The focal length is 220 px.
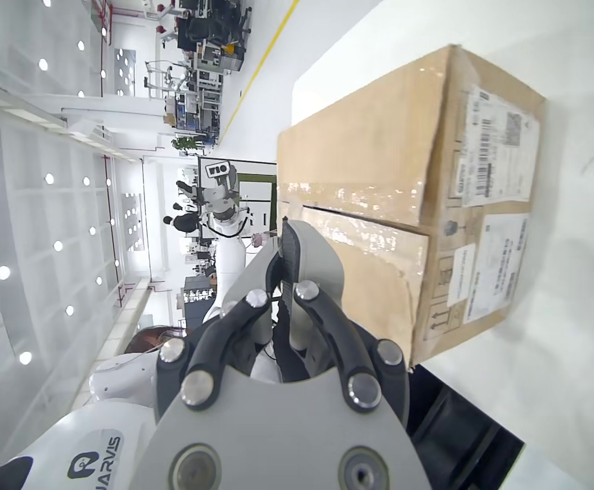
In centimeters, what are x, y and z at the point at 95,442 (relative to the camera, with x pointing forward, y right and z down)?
(24.5, -23.9, 26.0)

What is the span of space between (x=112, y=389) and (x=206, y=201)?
0.42 metres

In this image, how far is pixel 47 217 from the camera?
4.03 meters

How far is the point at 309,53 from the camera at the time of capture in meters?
1.75

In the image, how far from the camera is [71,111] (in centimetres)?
420.8

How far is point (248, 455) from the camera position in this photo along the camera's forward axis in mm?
44

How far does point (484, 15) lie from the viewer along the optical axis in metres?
0.21

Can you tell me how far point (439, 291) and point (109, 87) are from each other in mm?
7545

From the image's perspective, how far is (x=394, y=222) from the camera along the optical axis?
18.0cm

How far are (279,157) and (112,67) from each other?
24.270 ft

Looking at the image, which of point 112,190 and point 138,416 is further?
point 112,190

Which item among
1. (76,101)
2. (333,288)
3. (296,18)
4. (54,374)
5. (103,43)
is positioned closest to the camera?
(333,288)

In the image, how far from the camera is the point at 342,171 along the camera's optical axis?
0.776 ft

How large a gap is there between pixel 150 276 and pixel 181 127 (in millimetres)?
3985

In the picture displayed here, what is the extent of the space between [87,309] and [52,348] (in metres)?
1.15

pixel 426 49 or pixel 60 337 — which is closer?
pixel 426 49

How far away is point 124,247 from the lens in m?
5.97

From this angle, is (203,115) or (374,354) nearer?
(374,354)

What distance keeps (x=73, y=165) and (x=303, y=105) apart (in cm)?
657.2

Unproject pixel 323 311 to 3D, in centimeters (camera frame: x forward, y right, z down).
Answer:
(7.8, 1.2, 2.7)

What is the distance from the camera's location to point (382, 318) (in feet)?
0.64

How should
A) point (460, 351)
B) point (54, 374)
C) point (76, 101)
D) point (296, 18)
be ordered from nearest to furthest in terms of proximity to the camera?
point (460, 351) → point (296, 18) → point (54, 374) → point (76, 101)

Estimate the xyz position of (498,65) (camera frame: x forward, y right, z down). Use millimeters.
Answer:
(212, 233, -187)
